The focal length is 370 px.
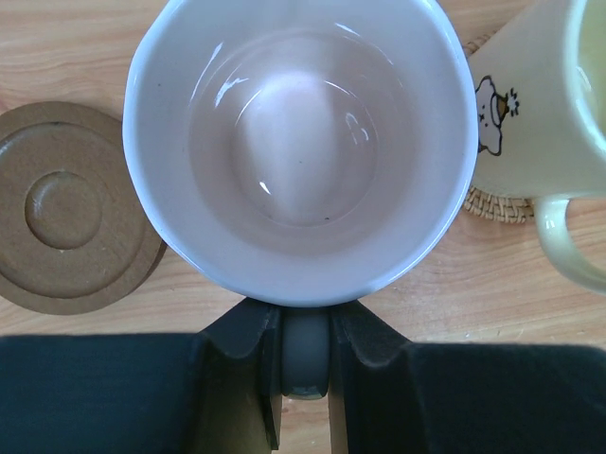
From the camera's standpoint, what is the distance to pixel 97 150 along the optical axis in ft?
0.616

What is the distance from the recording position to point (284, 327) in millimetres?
98

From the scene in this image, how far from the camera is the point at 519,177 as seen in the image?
0.464 ft

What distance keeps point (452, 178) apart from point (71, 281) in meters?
0.193

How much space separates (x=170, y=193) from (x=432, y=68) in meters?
0.077

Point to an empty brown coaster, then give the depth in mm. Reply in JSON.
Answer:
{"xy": [65, 212], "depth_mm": 192}

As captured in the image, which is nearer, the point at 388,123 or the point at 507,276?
the point at 388,123

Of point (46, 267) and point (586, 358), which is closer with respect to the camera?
point (586, 358)

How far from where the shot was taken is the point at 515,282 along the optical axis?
202 millimetres

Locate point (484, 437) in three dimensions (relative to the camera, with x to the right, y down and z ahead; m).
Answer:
(0.014, 0.016, 0.029)

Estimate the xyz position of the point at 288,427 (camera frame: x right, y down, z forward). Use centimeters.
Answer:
(-1.2, 11.2, 20.8)

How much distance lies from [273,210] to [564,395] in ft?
0.408

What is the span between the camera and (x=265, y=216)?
0.142 meters

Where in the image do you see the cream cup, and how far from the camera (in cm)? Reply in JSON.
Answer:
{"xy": [540, 103], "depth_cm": 10.7}

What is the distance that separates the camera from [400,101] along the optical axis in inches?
4.46

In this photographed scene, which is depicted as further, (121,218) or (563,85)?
(121,218)

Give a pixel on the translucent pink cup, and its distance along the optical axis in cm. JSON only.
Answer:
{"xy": [300, 142], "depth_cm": 14.8}

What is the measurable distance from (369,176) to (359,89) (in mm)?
35

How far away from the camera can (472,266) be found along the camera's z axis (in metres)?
0.201

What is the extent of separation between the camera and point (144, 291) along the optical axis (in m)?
0.202
